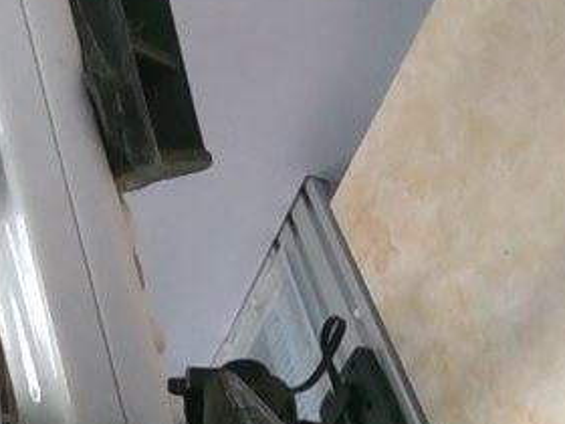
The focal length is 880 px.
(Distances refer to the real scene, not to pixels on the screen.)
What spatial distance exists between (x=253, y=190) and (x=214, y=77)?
118 millimetres

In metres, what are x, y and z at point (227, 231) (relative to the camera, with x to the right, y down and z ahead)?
(-0.054, 0.018, 0.816)

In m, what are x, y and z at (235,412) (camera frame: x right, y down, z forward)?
(-0.007, 0.028, 0.119)

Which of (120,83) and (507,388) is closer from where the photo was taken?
(120,83)

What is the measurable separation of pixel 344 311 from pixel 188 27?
0.253m

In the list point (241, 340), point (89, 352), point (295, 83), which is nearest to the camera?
point (89, 352)

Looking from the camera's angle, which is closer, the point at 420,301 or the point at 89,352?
the point at 89,352

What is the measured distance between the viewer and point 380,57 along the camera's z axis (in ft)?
2.448

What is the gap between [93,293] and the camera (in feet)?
0.359

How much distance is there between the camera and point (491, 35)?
0.593 meters

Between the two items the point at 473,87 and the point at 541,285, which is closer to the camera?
the point at 541,285

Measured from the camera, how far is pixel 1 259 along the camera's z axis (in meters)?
0.115

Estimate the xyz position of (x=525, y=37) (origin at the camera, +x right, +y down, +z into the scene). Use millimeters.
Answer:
(141, -103, 560)

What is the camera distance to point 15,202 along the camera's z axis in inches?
4.31

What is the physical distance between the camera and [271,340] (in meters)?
0.783

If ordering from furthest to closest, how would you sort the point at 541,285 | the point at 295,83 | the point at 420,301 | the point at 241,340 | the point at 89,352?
the point at 241,340 > the point at 295,83 > the point at 420,301 > the point at 541,285 > the point at 89,352

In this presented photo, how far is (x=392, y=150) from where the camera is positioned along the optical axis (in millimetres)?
676

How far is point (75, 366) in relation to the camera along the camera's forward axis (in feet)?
0.352

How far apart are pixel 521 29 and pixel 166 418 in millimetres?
498

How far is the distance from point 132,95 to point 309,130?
2.167 ft

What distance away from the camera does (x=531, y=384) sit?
1.573 ft

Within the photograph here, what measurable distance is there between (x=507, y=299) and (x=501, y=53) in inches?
6.33
